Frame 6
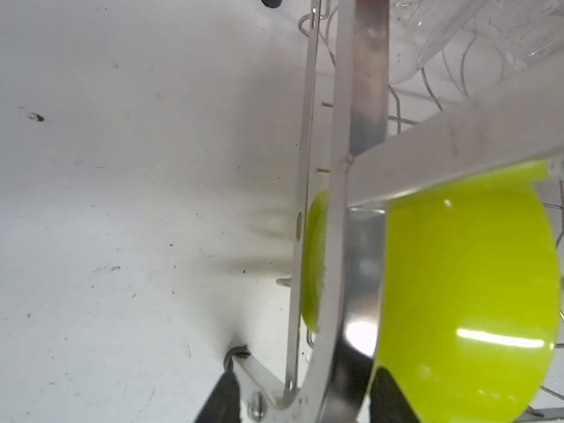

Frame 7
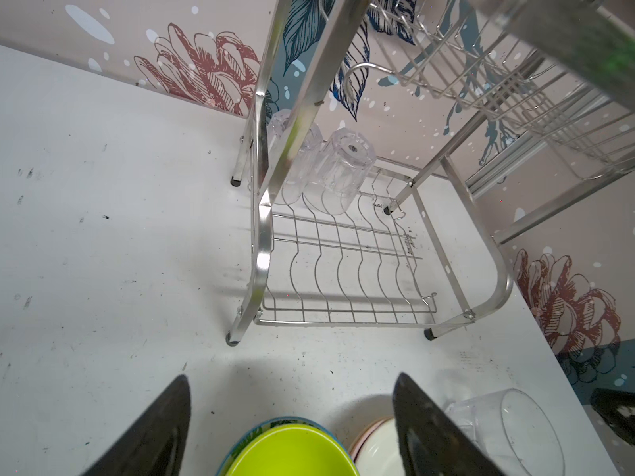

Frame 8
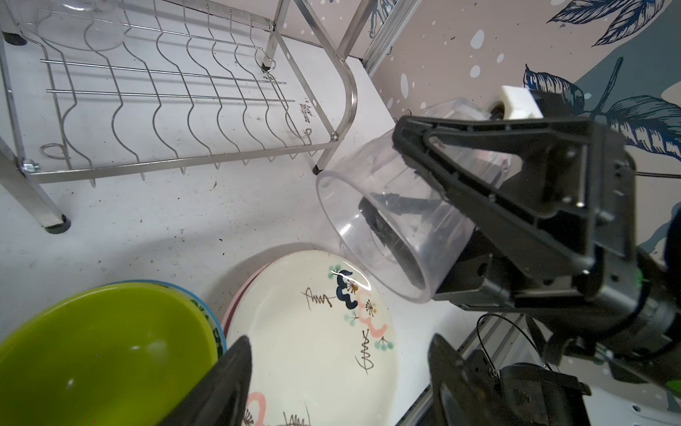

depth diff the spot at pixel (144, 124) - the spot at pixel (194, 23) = -4.9in.
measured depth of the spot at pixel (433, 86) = 25.0in.
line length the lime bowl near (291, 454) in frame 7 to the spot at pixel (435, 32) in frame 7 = 24.7in.
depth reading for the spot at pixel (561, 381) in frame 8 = 10.2in.
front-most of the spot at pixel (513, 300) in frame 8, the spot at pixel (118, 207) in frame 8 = The spot at pixel (513, 300) in frame 8.
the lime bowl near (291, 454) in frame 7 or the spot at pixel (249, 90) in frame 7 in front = The lime bowl near (291, 454) in frame 7.
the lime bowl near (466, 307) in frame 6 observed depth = 4.5in.
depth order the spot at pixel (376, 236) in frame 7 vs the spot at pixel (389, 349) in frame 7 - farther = The spot at pixel (376, 236) in frame 7.
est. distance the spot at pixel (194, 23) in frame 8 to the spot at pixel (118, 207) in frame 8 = 14.1in.
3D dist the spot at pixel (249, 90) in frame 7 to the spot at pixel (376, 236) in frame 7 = 14.4in.
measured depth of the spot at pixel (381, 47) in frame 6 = 4.0in.
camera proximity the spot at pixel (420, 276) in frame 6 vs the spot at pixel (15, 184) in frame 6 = The spot at pixel (420, 276) in frame 6.
